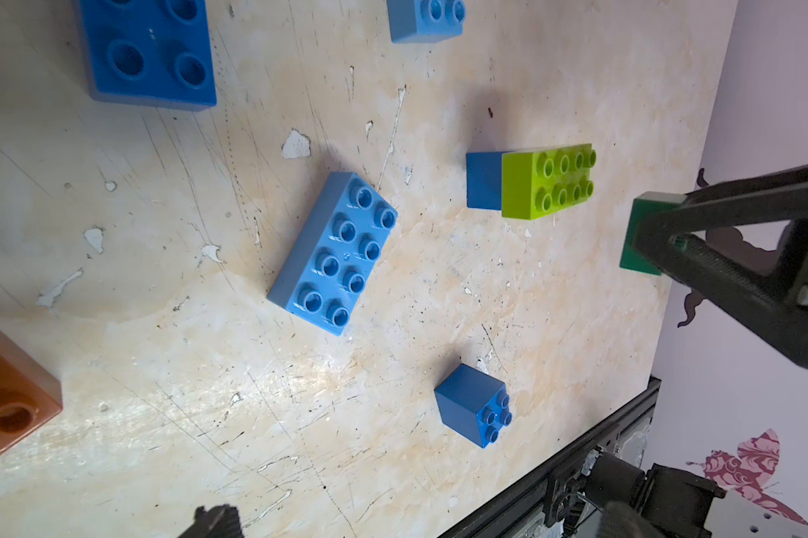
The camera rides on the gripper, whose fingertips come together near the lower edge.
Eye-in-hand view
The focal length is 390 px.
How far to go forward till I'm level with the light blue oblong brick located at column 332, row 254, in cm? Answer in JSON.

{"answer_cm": 9.8}

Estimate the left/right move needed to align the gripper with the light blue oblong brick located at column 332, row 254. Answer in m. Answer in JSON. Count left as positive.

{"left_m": 0.036}

